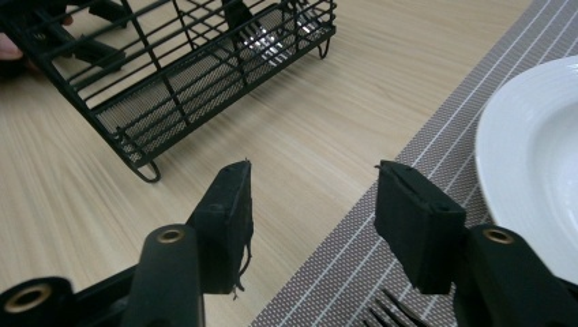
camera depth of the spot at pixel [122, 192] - 21.6 cm.
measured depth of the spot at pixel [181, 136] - 20.3 cm.
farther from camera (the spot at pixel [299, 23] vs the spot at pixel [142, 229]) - The spot at pixel [299, 23].
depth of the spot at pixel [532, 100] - 18.1 cm.
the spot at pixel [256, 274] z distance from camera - 17.1 cm.
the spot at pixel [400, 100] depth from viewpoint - 23.9 cm.
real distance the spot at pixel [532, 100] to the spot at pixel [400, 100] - 8.4 cm.
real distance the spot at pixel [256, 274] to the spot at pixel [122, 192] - 12.1 cm.
